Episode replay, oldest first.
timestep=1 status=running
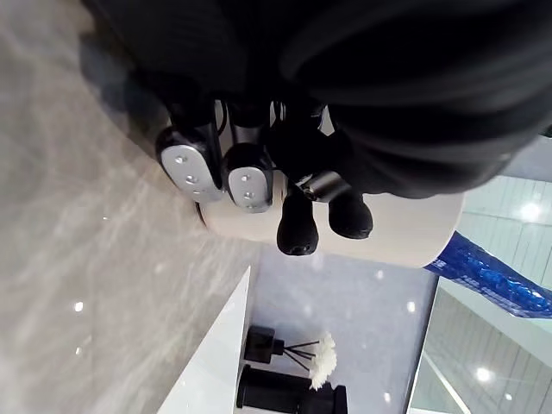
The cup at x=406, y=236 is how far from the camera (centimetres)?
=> Roughly 15.0 centimeters from the viewpoint.
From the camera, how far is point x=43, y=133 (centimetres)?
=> It's 5.8 centimeters away.
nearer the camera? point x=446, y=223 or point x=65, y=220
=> Point x=65, y=220 is nearer the lens.
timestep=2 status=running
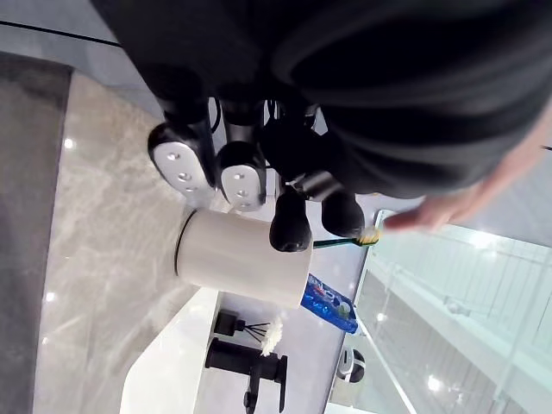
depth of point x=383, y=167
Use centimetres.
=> Somewhere near 6.5 centimeters.
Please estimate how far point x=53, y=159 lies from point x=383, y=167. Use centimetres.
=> 10.9 centimeters or so.
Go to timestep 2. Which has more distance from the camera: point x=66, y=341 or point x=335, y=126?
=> Looks like point x=66, y=341.
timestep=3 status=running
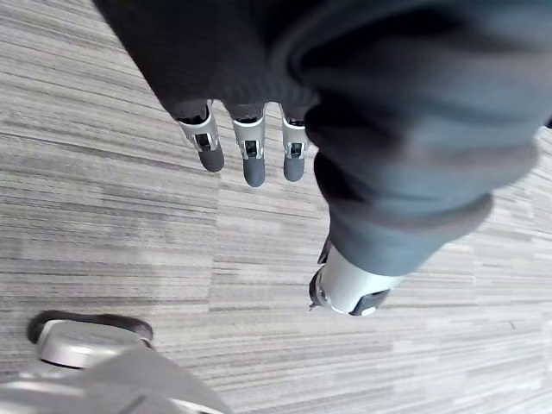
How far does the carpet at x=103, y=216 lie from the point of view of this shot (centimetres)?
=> 48.0 centimeters.
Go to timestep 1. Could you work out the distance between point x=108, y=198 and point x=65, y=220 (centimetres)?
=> That's roughly 1.6 centimeters.
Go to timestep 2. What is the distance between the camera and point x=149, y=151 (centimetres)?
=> That's 9.7 centimeters.
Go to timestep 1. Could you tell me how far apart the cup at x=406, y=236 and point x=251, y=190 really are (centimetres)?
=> That's roughly 9.9 centimeters.
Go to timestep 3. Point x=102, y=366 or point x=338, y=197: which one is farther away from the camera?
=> Point x=102, y=366, by depth.
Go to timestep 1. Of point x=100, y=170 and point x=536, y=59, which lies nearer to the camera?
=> Looks like point x=536, y=59.
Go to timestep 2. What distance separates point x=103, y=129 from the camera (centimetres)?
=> Its depth is about 10.5 centimeters.
